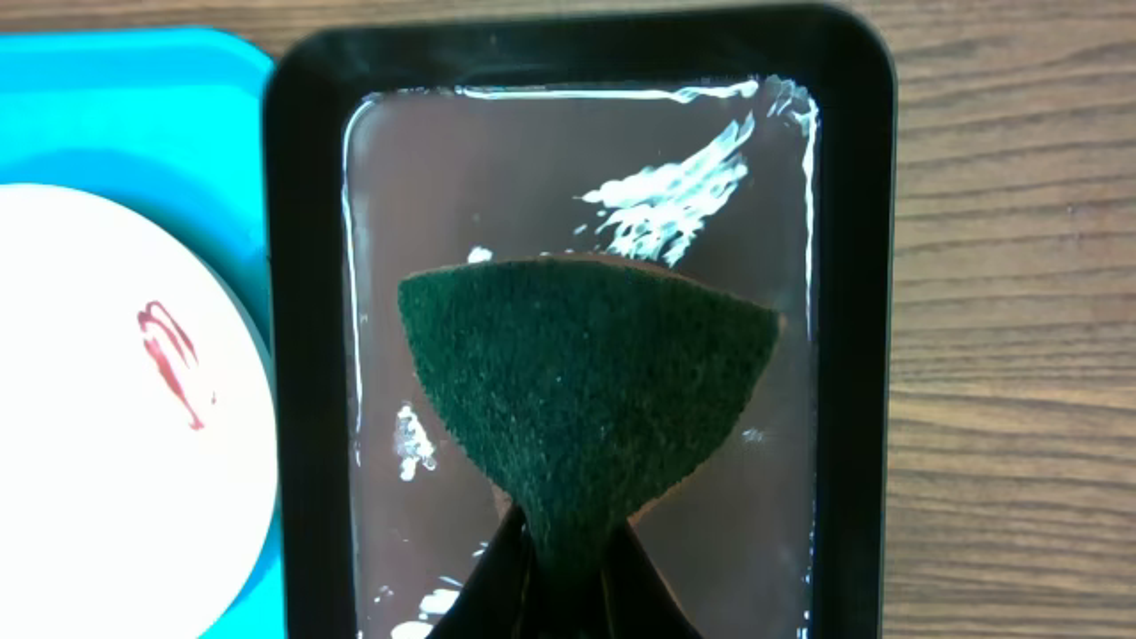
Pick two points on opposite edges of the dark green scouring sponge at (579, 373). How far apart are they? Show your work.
Real span ~ 4.1 cm
Edges: (466, 448), (708, 289)
Apparent span = sqrt((708 - 466)**2 + (448 - 289)**2) = 290 px
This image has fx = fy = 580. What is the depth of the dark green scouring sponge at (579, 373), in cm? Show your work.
Distance from the camera = focal length * real span / apparent span = 580 * 4.1 / 290 = 8.2 cm
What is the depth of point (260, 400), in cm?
21.8
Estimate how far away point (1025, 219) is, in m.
0.195
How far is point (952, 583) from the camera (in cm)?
20.6
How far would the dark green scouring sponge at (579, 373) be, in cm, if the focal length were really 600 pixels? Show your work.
Distance from the camera = focal length * real span / apparent span = 600 * 4.1 / 290 = 8.5 cm
